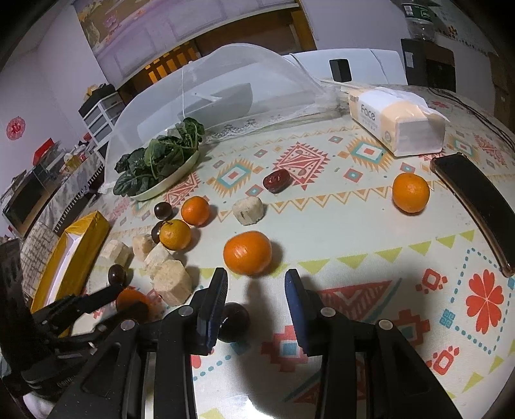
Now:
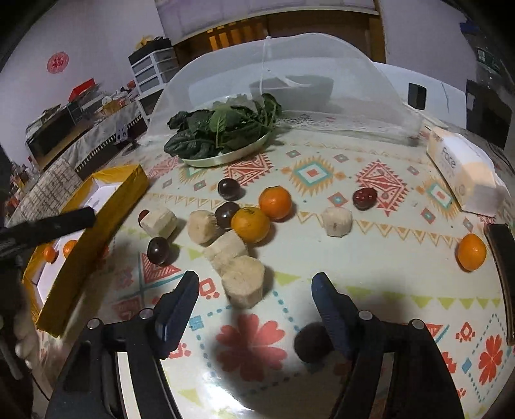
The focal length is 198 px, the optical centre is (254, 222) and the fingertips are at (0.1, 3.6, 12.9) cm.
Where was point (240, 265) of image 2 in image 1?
[164, 268]
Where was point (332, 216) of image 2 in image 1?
[240, 207]
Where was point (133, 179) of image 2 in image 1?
[94, 225]
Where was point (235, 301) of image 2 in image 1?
[166, 298]
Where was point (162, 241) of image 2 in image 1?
[118, 268]
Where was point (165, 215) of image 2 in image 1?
[117, 246]
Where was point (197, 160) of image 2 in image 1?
[141, 194]
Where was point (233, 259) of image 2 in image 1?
[160, 265]
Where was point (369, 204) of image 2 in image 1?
[281, 185]
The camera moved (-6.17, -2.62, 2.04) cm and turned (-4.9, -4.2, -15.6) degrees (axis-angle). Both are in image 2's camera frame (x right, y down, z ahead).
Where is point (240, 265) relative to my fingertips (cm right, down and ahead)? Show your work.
Match in image 1: (164, 268)
Lens distortion: too large to triangulate
Estimated depth ≈ 14.3 cm
Right of the camera = (x - centre x) · depth / focal length = (240 - 254) · 14.3 / 198 = -1.0 cm
Down from the camera = (y - centre y) · depth / focal length = (265 - 222) · 14.3 / 198 = 3.1 cm
From the fingertips = (right, down, depth) - fingertips = (-1.0, 3.1, 14.3) - (0.1, 3.6, 12.9) = (-1.1, -0.5, 1.4) cm
Would the fingertips close on that exact spot? maybe
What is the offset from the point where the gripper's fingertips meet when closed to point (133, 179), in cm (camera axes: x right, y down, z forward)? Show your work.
Match in image 1: (94, 225)
Lens distortion: too large to triangulate
Estimated depth ≈ 26.7 cm
Right of the camera ≈ -19.3 cm
Down from the camera ≈ -6.9 cm
From the fingertips = (right, down, depth) - fingertips = (-19.3, -6.9, 26.7) - (0.1, 3.6, 12.9) = (-19.4, -10.5, 13.8) cm
Would the fingertips close on that exact spot? no
